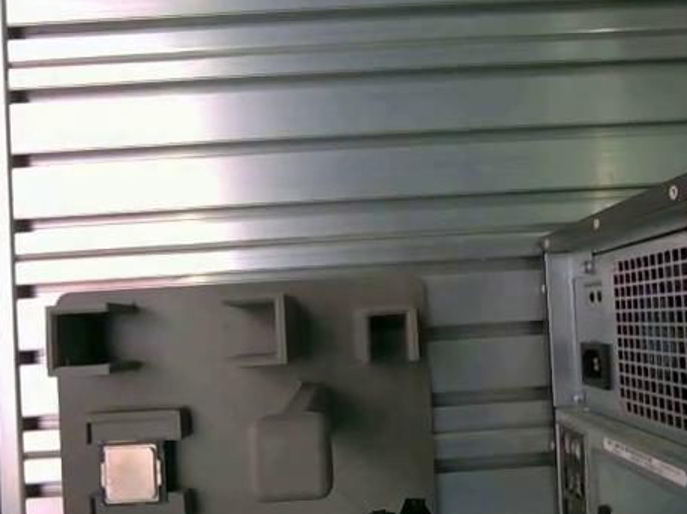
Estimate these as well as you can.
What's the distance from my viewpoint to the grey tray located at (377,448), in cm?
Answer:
35.2 cm
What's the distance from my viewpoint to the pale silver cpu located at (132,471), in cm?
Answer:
33.5 cm
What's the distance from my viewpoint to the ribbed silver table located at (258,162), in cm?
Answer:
36.3 cm
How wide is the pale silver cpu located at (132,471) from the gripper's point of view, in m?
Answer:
0.034 m
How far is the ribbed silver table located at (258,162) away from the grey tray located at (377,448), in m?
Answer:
0.187 m
